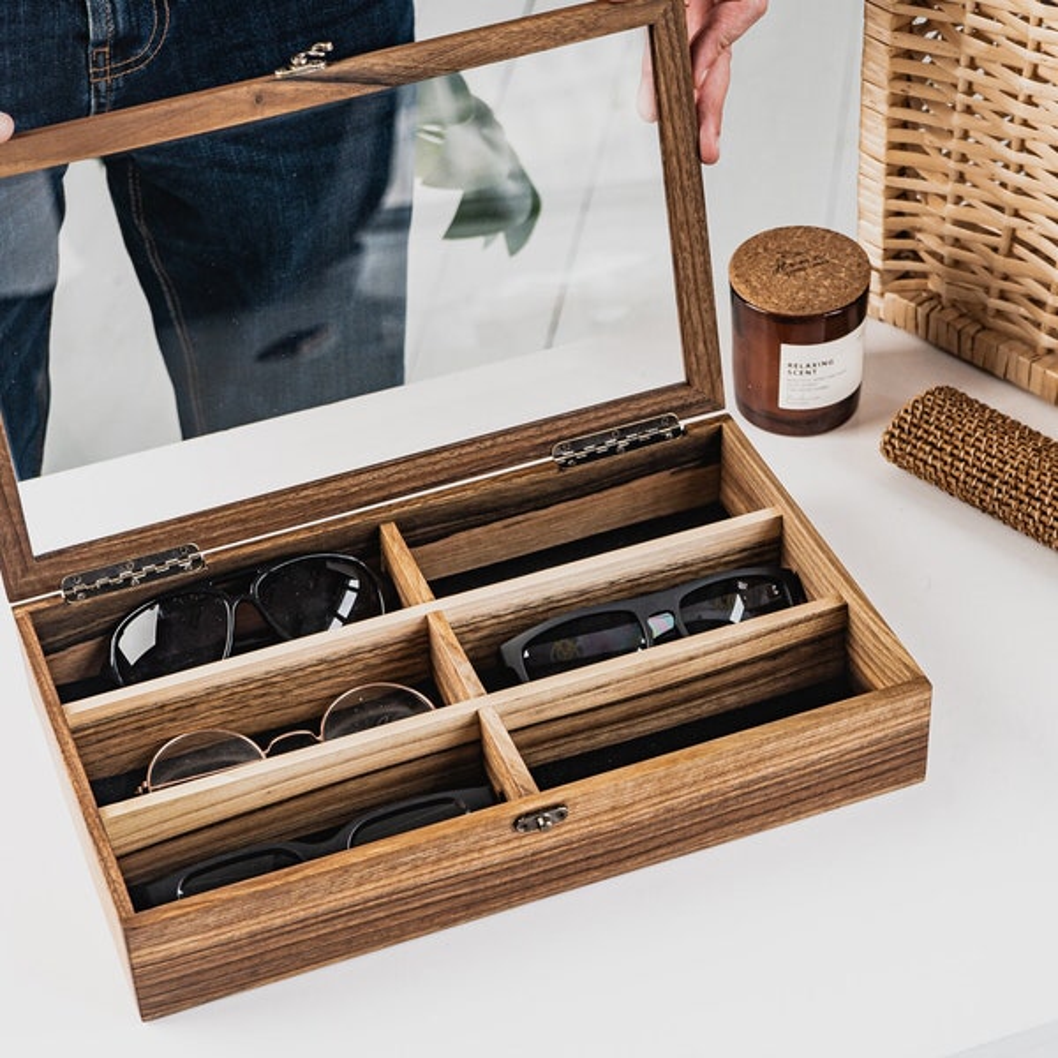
quick check: the amber glass jar at pixel (x=797, y=328) or the black sunglasses at pixel (x=305, y=847) closer to cam? Format: JSON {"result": "black sunglasses"}
quick check: the cork lid at pixel (x=799, y=270) or the sunglasses lens at pixel (x=408, y=819) closer to cam? Format: JSON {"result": "sunglasses lens"}
Quick check: width of the amber glass jar at pixel (x=797, y=328)? Use mm. Format: JSON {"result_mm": 64}
Please estimate the real-world length of the black sunglasses at pixel (x=305, y=847), taking its longest visible dimension. Use mm. Format: JSON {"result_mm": 155}
Need to know how long the wire-rim glasses at pixel (x=247, y=750) is before moving on. Use mm. Format: JSON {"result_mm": 130}
how long is the thing, the amber glass jar at pixel (x=797, y=328)
Use mm. Format: JSON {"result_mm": 100}
what length is the cork lid at pixel (x=799, y=270)
Use mm. Format: JSON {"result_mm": 68}
Camera-to-wire-rim glasses at pixel (x=247, y=750) range? Use mm. Format: JSON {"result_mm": 1160}
